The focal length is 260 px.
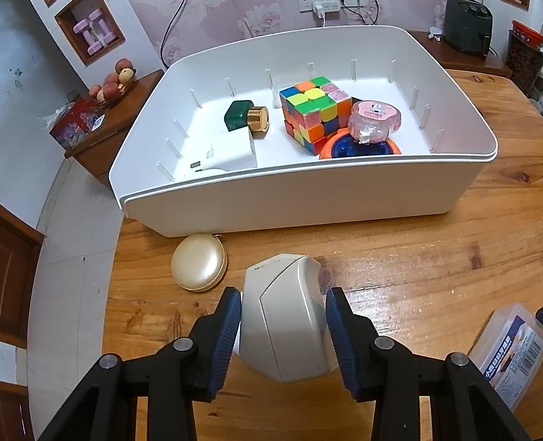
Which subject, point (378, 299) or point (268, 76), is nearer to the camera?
point (378, 299)

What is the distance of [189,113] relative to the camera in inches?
12.84

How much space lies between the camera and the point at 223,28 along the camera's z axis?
97.3 centimetres

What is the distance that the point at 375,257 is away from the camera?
193 mm

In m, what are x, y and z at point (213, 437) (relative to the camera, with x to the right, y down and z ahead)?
(-0.048, 0.171, 0.147)

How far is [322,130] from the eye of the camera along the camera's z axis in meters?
0.233

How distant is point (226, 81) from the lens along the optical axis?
0.321 metres

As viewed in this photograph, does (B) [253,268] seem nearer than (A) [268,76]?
Yes

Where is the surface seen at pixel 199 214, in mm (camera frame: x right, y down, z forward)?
(-56, -5, 195)

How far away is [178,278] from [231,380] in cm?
9.6

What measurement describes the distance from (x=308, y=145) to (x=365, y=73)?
163 mm

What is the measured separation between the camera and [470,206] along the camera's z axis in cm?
19.0

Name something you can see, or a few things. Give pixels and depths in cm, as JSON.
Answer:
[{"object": "pink round container", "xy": [373, 120], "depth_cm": 18.9}, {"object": "gold round compact", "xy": [199, 269], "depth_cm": 20.7}, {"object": "white charger", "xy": [226, 154], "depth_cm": 24.7}, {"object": "white bin", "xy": [302, 199], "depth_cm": 17.5}, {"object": "colour cube", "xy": [315, 112], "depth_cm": 21.3}, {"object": "gold cap", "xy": [259, 120], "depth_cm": 26.6}]

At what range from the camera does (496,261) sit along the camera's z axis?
16.0cm

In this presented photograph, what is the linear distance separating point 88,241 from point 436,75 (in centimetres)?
163.5

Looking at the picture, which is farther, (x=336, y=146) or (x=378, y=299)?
(x=336, y=146)

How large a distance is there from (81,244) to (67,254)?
0.167m

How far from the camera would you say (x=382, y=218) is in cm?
19.8
